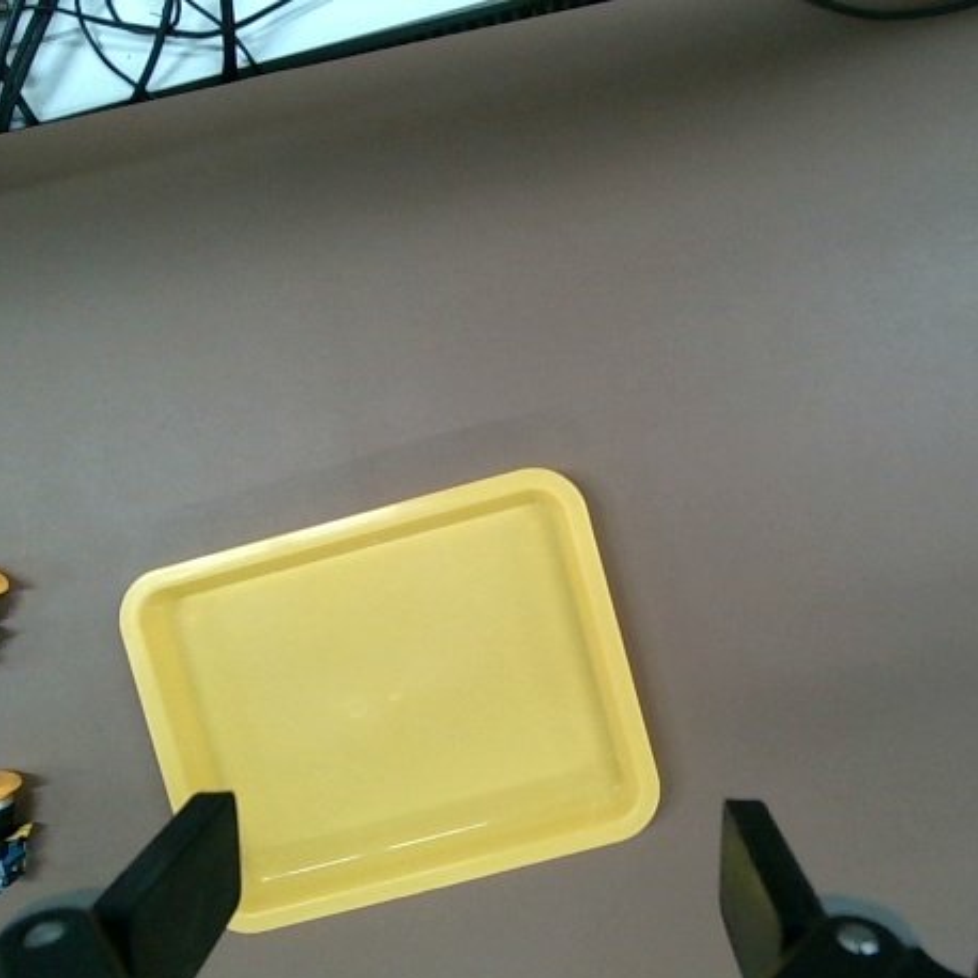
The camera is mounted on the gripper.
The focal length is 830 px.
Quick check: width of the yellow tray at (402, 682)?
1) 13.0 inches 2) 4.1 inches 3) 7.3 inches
1)
